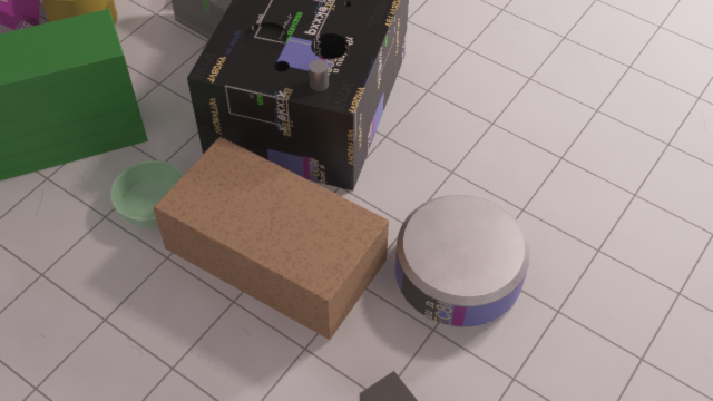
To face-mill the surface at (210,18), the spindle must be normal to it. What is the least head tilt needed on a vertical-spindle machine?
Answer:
90 deg
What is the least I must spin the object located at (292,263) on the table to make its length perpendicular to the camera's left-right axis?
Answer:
59 deg
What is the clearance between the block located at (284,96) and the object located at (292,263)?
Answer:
16 mm
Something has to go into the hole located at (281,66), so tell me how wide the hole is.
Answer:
11 mm
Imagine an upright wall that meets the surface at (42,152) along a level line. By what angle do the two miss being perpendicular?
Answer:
90 deg
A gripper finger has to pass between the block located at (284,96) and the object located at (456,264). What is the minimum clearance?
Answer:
56 mm
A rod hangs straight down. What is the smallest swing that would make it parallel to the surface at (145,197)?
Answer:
90 deg
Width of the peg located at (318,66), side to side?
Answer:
12 mm
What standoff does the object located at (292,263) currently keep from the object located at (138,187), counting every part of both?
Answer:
4 mm
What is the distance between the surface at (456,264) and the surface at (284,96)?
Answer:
155 mm
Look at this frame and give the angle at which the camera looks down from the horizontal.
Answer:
53 deg
